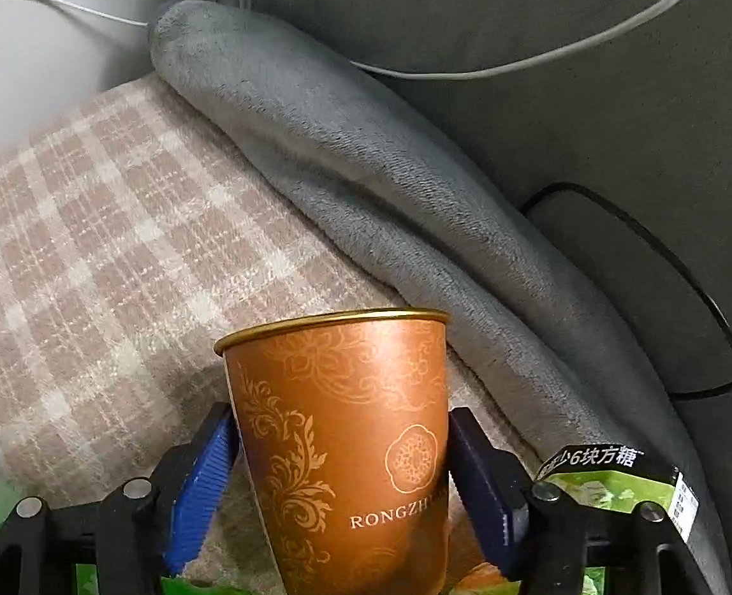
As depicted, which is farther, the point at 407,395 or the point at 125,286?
the point at 125,286

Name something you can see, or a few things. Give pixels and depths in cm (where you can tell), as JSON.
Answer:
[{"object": "grey fleece roll", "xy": [373, 164], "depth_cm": 13.4}, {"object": "plaid blanket", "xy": [36, 266], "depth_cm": 12.6}, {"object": "orange paper cup", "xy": [354, 471], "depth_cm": 8.0}, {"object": "green drink carton", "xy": [616, 484]}]

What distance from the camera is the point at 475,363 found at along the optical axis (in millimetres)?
145

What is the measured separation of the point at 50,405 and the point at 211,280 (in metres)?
0.083

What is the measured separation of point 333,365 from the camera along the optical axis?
81 millimetres

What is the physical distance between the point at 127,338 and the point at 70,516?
0.262ft

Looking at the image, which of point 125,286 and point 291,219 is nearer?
point 125,286

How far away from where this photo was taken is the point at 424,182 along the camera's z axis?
133 millimetres

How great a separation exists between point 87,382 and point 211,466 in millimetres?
72

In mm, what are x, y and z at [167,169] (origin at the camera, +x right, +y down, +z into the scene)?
(-93, -62, 162)

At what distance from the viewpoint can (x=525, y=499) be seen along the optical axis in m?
0.071

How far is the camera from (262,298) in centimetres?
14.8

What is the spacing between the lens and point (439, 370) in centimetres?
9.6

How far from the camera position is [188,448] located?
0.085 metres

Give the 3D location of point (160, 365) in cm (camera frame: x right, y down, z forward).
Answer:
(-7.4, 2.4, 12.7)

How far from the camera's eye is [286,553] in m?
0.082

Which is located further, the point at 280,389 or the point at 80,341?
the point at 80,341

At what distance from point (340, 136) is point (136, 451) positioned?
0.443 ft
